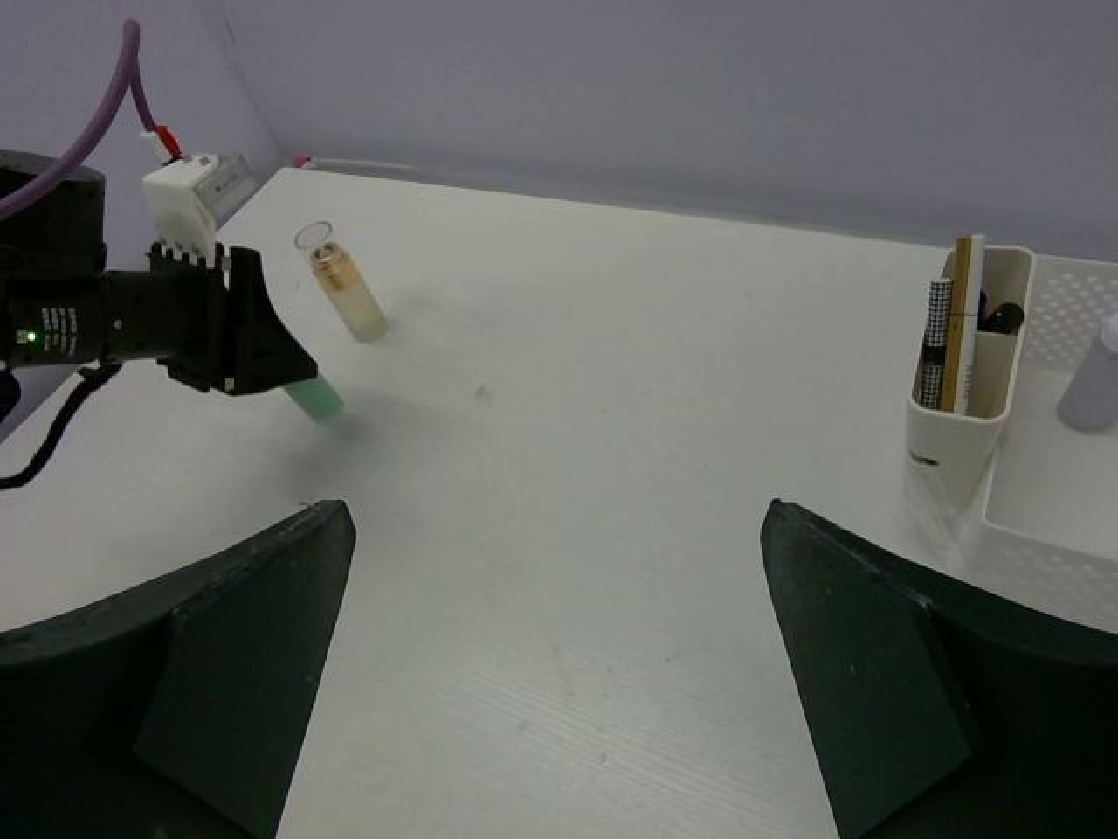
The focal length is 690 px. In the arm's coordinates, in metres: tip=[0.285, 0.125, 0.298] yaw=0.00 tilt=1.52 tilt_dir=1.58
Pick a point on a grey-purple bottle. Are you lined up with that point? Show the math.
Grey-purple bottle: at (1092, 374)
Going straight down, the gripper lands at: (677, 782)
Error right in the picture ≈ 0.278 m
Error up in the picture ≈ 0.204 m
Picture right, in the arm's axes = (cos(yaw), sin(yaw)) = (cos(0.00), sin(0.00)) = (1.000, 0.000)
Picture up, in the arm's axes = (-sin(yaw), cos(yaw)) = (0.000, 1.000)
Move = error right * picture right + error up * picture up = 0.278 * (1.000, 0.000) + 0.204 * (0.000, 1.000) = (0.278, 0.204) m
Goal = tip + move = (0.285, 0.125) + (0.278, 0.204) = (0.563, 0.329) m
Length of the move = sqrt(0.278^2 + 0.204^2) = 0.345 m
Lined up (within 0.02 m)? 0.345 >= 0.02, so no
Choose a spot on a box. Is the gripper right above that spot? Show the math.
Box: at (970, 394)
Going straight down, the gripper lands at: (677, 782)
Error right in the picture ≈ 0.184 m
Error up in the picture ≈ 0.163 m
Picture right, in the arm's axes = (cos(yaw), sin(yaw)) = (cos(0.00), sin(0.00)) = (1.000, 0.000)
Picture up, in the arm's axes = (-sin(yaw), cos(yaw)) = (0.000, 1.000)
Move = error right * picture right + error up * picture up = 0.184 * (1.000, 0.000) + 0.163 * (0.000, 1.000) = (0.184, 0.163) m
Goal = tip + move = (0.285, 0.125) + (0.184, 0.163) = (0.469, 0.288) m
Length of the move = sqrt(0.184^2 + 0.163^2) = 0.246 m
Lined up (within 0.02 m)? 0.246 >= 0.02, so no
